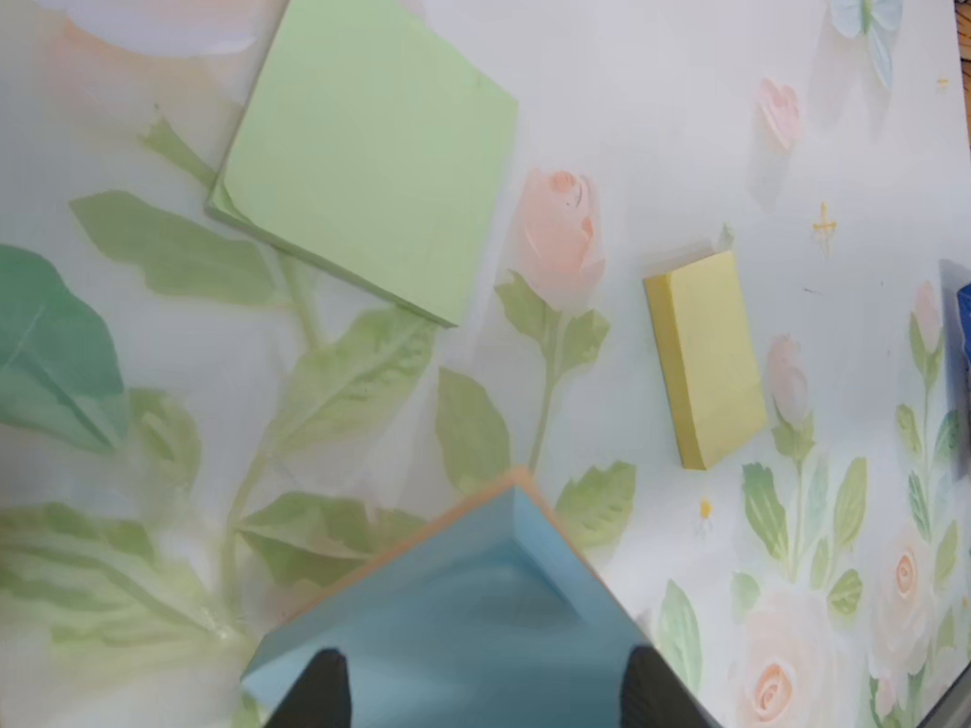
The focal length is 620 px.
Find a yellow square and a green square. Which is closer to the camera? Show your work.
Yellow square: pixel (716, 401), depth ≈ 26.2 cm
Green square: pixel (373, 137), depth ≈ 18.3 cm
Depths: 18.3 < 26.2
Closer: green square
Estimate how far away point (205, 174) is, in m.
0.157
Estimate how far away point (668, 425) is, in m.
0.257
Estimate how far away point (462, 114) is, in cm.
20.4
